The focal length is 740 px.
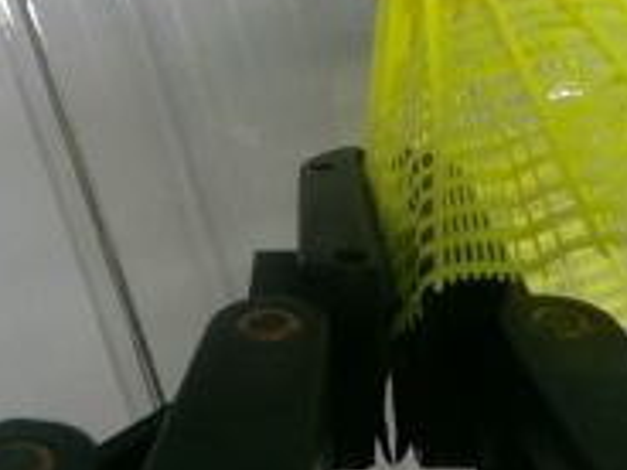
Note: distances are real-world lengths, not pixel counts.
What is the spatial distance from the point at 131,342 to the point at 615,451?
103 mm

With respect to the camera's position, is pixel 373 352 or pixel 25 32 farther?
pixel 25 32

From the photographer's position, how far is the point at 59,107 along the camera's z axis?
13.9 centimetres

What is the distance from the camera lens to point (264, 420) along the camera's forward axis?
0.064 metres

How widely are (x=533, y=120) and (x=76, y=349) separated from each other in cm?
9.6

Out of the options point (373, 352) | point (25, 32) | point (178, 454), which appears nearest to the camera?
point (178, 454)

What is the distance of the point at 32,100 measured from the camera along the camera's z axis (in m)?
0.139

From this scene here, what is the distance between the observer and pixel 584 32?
9.5 cm

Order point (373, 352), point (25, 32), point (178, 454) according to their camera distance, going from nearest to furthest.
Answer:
point (178, 454) < point (373, 352) < point (25, 32)

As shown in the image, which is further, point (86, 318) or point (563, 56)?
point (86, 318)

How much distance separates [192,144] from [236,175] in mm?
10

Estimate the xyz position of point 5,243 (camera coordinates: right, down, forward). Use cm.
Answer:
(-5.8, 0.2, 14.0)

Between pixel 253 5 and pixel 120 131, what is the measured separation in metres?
0.034

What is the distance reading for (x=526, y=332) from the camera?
7.8 centimetres

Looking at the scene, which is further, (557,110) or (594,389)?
(557,110)

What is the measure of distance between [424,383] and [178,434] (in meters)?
0.033

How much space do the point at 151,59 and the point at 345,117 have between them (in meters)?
0.038

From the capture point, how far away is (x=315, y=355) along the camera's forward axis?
7.3cm

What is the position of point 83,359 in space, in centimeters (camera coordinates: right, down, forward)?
(-4.4, 2.4, 14.2)

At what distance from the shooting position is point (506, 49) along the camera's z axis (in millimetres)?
94

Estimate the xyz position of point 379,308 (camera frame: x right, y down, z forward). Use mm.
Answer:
(8, 8, 85)

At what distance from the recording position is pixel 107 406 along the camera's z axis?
14.3 cm

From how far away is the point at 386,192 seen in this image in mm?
100
